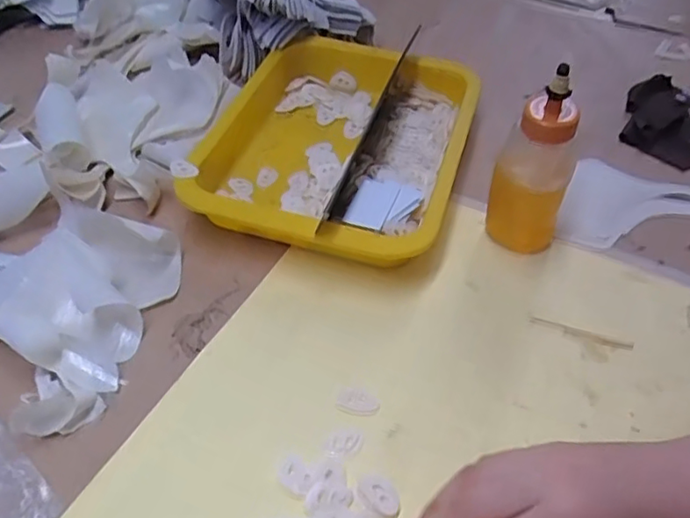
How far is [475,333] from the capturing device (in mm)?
397

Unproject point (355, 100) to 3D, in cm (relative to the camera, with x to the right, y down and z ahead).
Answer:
(0.9, -14.7, 56.4)

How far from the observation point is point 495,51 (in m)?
0.623

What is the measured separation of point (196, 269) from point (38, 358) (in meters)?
0.119

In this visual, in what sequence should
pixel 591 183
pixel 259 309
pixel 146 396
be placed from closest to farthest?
1. pixel 146 396
2. pixel 259 309
3. pixel 591 183

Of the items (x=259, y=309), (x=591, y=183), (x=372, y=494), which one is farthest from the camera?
(x=591, y=183)

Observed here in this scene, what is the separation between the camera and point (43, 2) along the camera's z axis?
64.3 cm

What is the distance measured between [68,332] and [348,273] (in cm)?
18.7

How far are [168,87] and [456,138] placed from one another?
261 millimetres

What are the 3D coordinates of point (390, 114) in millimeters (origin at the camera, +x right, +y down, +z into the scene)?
(40, -128, 537)

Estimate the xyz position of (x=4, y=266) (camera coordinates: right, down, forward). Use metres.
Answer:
(-0.242, 0.006, 0.424)

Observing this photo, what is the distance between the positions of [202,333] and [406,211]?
0.165m

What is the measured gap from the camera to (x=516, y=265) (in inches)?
17.59

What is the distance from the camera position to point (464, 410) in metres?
0.361

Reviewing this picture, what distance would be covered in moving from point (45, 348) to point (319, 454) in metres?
0.178

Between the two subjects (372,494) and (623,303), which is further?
(623,303)

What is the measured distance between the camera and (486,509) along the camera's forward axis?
0.931 feet

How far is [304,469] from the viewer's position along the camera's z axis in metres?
0.334

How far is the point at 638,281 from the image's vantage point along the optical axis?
1.437 ft

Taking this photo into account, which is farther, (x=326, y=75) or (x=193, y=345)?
(x=326, y=75)

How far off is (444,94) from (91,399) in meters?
0.388

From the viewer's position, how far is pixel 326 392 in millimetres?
366

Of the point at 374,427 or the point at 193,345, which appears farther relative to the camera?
the point at 193,345
